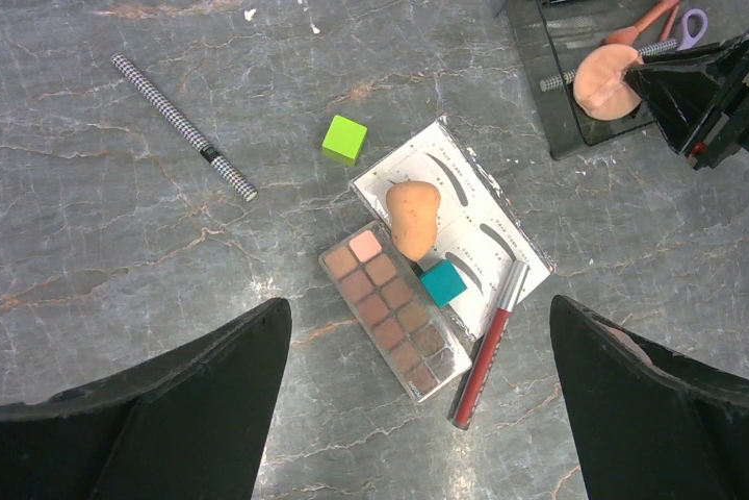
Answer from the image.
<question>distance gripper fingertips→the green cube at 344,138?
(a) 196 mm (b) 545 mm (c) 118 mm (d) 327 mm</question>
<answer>(a)</answer>
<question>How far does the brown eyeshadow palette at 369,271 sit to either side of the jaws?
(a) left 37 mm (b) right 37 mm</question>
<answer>(a)</answer>
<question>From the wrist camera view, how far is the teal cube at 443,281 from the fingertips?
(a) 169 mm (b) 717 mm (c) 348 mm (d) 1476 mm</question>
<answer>(a)</answer>
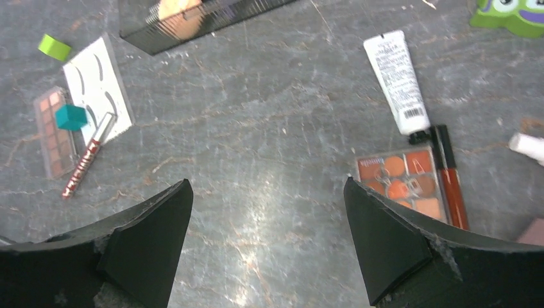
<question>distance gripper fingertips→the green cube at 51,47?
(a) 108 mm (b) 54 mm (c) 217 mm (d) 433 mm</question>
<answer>(d)</answer>
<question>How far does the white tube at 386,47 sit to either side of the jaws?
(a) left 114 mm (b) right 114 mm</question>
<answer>(b)</answer>
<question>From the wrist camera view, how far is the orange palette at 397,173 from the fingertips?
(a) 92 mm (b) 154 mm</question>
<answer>(b)</answer>
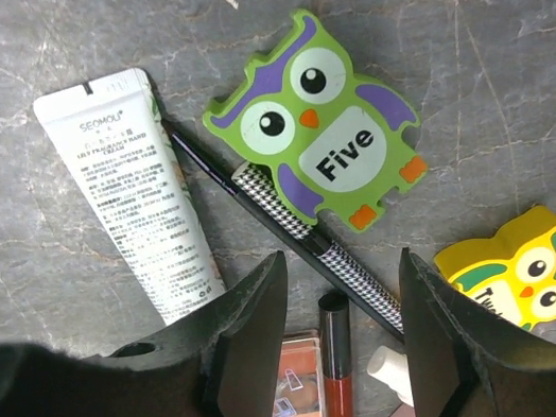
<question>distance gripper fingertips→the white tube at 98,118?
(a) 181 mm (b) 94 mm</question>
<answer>(b)</answer>
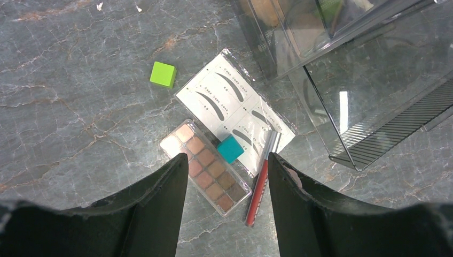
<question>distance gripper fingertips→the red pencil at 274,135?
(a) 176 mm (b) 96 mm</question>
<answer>(a)</answer>
